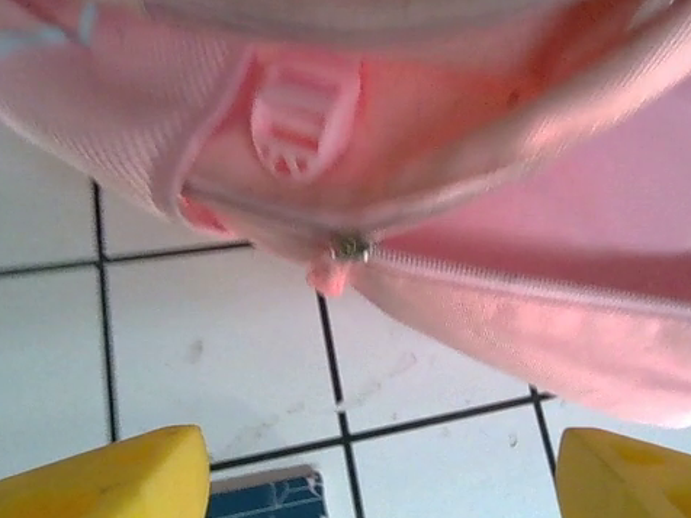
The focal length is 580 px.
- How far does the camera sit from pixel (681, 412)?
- 18.8 centimetres.
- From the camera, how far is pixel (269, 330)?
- 27.7 centimetres.
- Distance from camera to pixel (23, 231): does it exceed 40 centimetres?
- No.
